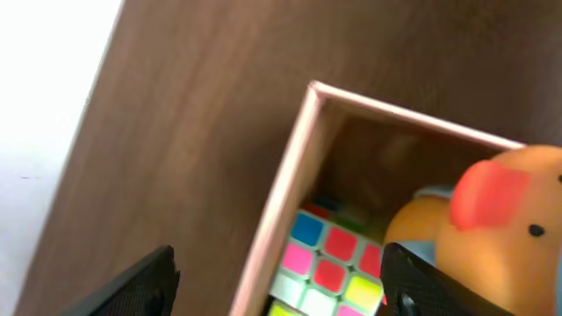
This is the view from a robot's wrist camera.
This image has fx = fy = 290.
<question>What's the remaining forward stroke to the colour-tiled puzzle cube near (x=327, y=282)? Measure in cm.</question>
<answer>3.8 cm.</answer>
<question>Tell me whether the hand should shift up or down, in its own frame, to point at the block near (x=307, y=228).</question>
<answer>Down.</answer>
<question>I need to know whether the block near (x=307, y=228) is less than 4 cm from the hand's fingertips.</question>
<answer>No.</answer>
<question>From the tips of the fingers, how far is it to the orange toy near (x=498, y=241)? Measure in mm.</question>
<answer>61 mm.</answer>
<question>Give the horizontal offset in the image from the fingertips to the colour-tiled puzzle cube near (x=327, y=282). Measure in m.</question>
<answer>Right by 0.026 m.</answer>
